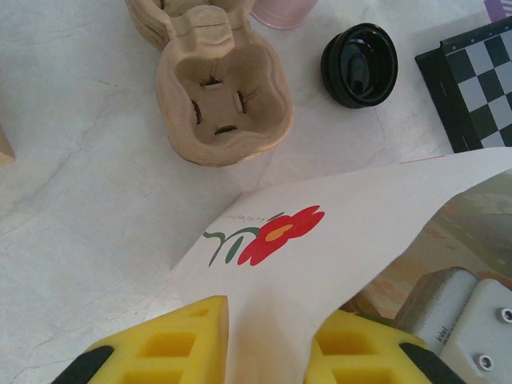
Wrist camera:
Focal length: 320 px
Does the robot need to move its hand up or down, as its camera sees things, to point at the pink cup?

Should be up.

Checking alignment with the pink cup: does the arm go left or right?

Right, judging by the image.

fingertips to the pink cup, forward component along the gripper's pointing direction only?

That'd be 0.330 metres.

